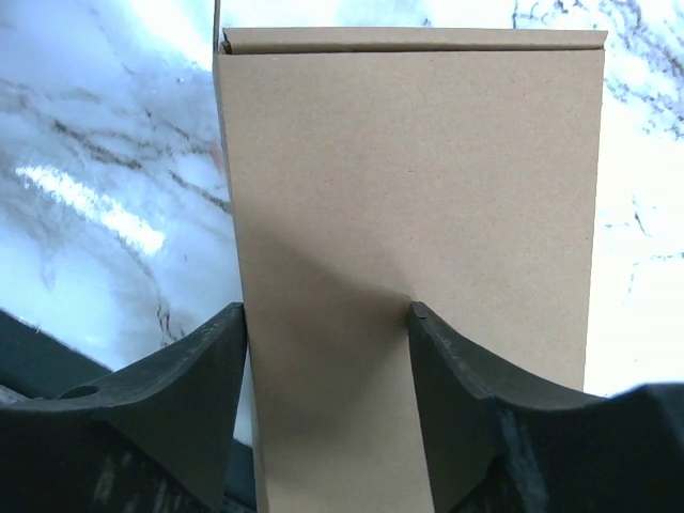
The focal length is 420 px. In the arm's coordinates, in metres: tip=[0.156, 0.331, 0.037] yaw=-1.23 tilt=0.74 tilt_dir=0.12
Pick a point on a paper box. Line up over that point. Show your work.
Paper box: at (409, 162)
Where the gripper would land: (327, 314)
Gap right in the picture: about 0.027 m
Gap up in the picture: about 0.051 m
Picture right, in the arm's axes = (cos(yaw), sin(yaw)) = (cos(-1.23), sin(-1.23)) = (0.334, -0.942)
Picture up, in the arm's axes = (-sin(yaw), cos(yaw)) = (0.942, 0.334)
Move = gap right * picture right + gap up * picture up = 0.027 * (0.334, -0.942) + 0.051 * (0.942, 0.334) = (0.057, -0.008) m
Target = tip + move = (0.156, 0.331) + (0.057, -0.008) = (0.213, 0.323) m
Length of the move = sqrt(0.057^2 + (-0.008)^2) = 0.058 m
Lined up to begin with (within 0.02 m)? 0.058 >= 0.02, so no
